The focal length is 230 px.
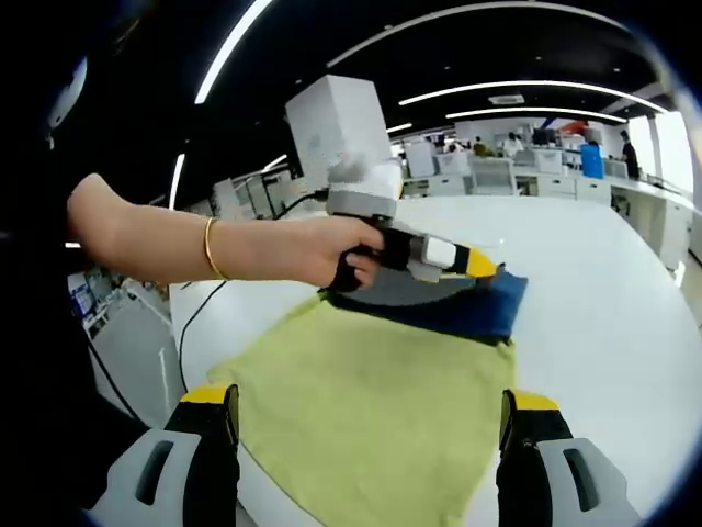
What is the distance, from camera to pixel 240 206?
4.948 metres

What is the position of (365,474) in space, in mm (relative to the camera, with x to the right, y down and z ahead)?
(2, 155, 139)

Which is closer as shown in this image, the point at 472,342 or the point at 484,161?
the point at 472,342

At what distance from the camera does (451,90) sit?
3728mm

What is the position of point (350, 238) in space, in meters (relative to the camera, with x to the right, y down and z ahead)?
(-0.011, -0.036, 0.198)

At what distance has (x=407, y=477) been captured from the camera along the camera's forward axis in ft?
0.423

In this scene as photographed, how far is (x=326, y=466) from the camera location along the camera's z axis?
151 mm

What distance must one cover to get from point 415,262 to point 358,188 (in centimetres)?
8.4

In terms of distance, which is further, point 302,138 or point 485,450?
point 302,138

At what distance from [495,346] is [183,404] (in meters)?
0.263

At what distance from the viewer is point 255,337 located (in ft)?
1.158

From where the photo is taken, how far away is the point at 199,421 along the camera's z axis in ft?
0.198

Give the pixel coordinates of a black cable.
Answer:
[193,316]

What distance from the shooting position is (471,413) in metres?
0.160

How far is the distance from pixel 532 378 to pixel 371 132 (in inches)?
138.77

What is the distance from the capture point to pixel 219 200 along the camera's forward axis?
14.952 ft

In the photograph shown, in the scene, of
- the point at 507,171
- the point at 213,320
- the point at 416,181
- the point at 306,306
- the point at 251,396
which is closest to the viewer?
the point at 251,396

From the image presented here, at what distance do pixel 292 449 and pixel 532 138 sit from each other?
21.013 feet
